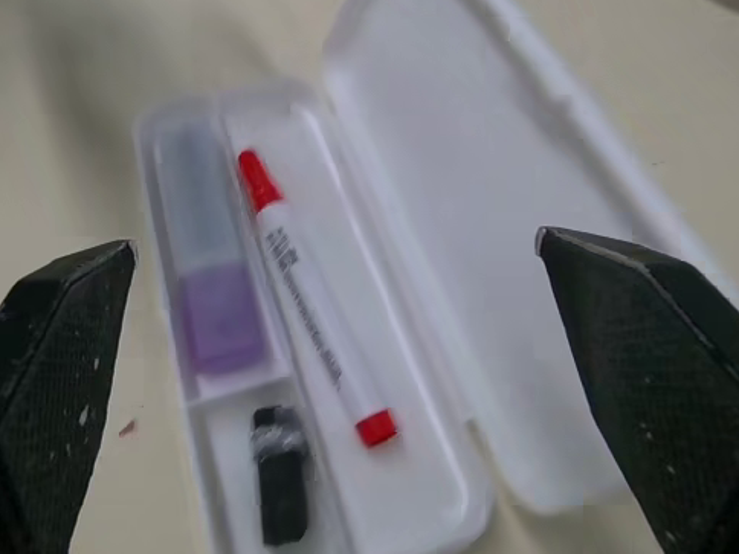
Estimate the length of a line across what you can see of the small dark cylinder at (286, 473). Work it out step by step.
Real size ≈ 1.7 cm
Edges: (256, 478), (309, 471)
Size in pixels = sqrt((309 - 256)^2 + (478 - 471)^2) = 53 px
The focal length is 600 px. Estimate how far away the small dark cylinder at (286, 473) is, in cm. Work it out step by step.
Depth = focal length * real size / size in pixels = 600 * 1.7 / 53 = 19.2 cm
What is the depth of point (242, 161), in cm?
25.9
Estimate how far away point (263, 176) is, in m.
0.25
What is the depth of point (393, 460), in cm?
19.9
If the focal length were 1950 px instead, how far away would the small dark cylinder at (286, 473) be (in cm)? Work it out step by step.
Depth = focal length * real size / size in pixels = 1950 * 1.7 / 53 = 62.5 cm
